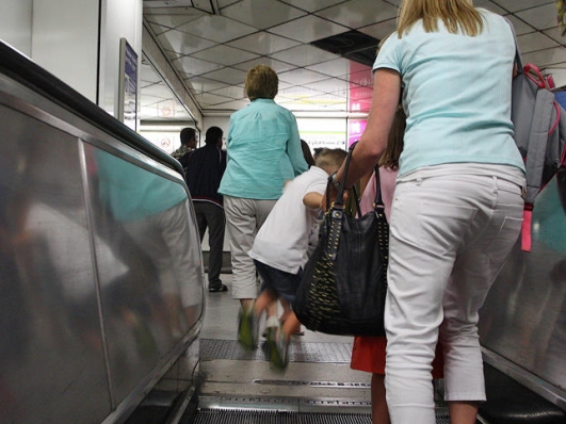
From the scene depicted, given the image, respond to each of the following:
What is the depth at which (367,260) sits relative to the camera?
1.23 meters

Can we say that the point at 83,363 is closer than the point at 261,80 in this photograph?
Yes

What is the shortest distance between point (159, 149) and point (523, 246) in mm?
1212

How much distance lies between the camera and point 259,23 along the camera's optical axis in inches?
223

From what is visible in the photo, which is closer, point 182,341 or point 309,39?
point 182,341

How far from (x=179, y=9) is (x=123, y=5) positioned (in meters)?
1.22

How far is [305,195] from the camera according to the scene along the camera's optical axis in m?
1.99

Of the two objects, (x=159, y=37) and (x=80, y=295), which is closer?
(x=80, y=295)

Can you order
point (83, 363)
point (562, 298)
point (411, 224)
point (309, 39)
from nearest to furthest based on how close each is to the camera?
point (83, 363) < point (411, 224) < point (562, 298) < point (309, 39)

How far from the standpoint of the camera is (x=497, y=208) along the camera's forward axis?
1091 millimetres

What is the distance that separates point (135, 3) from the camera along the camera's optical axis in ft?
15.3

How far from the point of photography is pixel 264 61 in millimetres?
7010

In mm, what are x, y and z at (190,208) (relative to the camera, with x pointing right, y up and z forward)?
(-416, 18, 2207)

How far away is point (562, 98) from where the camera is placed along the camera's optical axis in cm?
232

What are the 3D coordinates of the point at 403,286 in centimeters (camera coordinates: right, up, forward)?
(27, -17, 109)

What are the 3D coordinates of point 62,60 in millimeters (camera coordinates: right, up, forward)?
(-1699, 1173, 3771)

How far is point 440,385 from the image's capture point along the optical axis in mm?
1924

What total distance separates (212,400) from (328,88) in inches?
283

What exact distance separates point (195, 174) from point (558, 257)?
11.1ft

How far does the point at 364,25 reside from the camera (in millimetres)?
5554

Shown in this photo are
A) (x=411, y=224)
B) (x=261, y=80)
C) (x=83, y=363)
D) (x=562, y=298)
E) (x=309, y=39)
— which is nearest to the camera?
(x=83, y=363)

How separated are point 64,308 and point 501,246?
965 millimetres

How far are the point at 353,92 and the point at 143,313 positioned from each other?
781 cm
